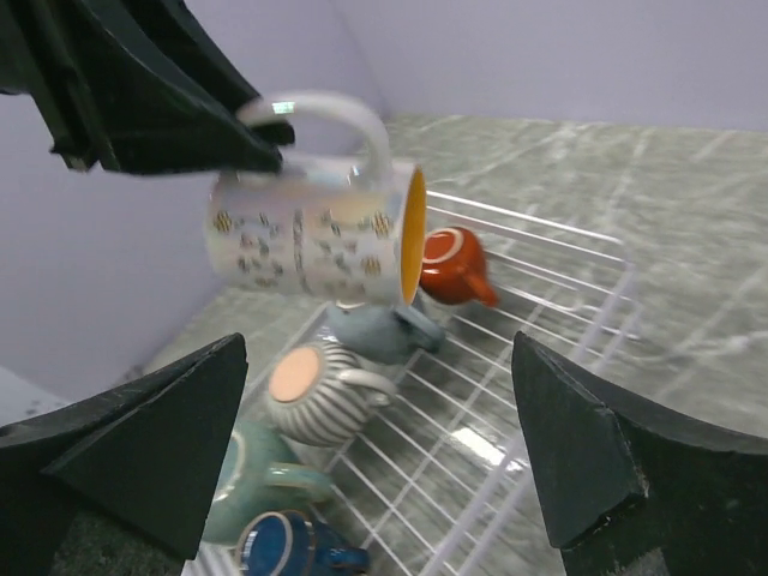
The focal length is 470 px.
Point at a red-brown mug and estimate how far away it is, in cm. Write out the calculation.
Position in the image: (454, 269)
Opposite edges: (458, 303), (462, 226)
Size in pixels = sqrt((462 - 458)^2 + (303 - 226)^2) = 77 px
True size ≈ 8.0 cm
Depth = focal length * true size / size in pixels = 470 * 8.0 / 77 = 48.8 cm
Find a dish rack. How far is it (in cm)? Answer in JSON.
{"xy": [433, 479], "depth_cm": 44.9}
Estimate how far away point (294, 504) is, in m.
0.40
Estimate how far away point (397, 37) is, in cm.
82.7
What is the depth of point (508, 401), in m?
0.46
